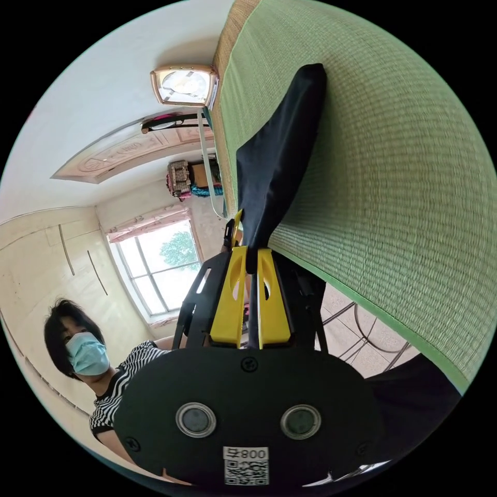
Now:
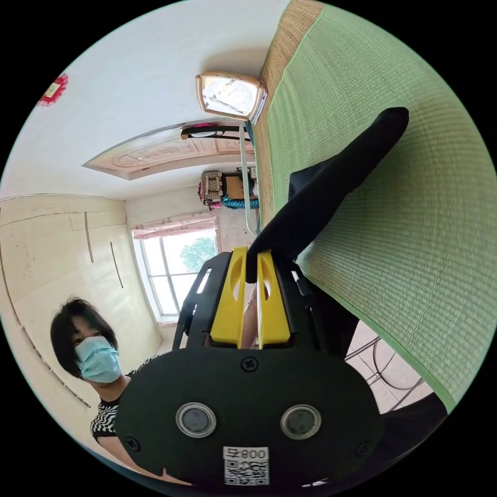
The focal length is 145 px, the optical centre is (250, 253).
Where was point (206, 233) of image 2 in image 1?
[182, 226]
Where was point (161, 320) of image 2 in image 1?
[151, 320]
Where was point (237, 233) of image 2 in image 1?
[211, 221]
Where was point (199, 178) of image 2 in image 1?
[166, 171]
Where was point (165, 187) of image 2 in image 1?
[133, 185]
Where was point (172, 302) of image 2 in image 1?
[158, 301]
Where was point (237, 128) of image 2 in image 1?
[195, 115]
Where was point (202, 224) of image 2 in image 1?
[175, 217]
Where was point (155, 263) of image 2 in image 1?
[134, 264]
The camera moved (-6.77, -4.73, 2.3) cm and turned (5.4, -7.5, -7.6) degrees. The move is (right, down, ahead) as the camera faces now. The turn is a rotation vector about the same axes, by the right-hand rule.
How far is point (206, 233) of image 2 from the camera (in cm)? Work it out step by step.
Same point in image 1: (182, 226)
Lens distortion: too large to triangulate
Depth ~ 316.7 cm
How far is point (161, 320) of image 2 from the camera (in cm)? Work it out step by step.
Same point in image 1: (151, 320)
Lens distortion: too large to triangulate
Depth ~ 356.4 cm
